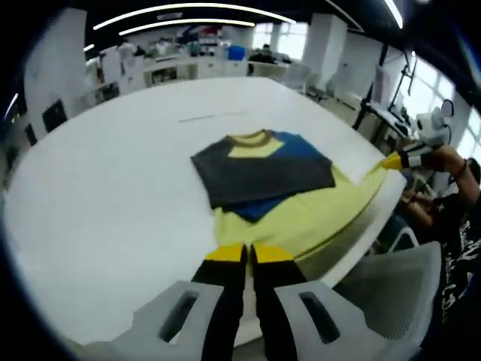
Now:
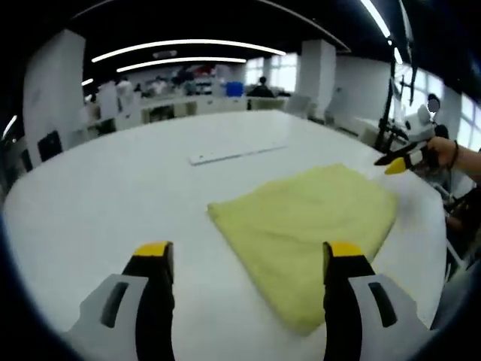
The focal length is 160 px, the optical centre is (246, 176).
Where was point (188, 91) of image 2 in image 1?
[192, 52]
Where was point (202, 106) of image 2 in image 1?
[203, 69]
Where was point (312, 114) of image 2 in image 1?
[313, 84]
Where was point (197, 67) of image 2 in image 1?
[203, 28]
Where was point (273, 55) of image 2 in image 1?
[282, 22]
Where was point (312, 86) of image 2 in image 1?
[318, 58]
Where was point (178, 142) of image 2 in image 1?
[172, 105]
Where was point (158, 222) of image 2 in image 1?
[153, 156]
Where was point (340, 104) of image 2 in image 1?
[345, 79]
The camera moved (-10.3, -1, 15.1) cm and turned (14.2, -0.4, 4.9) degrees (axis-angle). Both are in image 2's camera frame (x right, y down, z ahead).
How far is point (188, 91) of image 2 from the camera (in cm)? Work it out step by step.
In image 1: (192, 52)
Lens distortion: too large to triangulate
Depth ≈ 476.2 cm
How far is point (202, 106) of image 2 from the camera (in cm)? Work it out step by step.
In image 1: (203, 69)
Lens distortion: too large to triangulate
Depth ≈ 199.8 cm
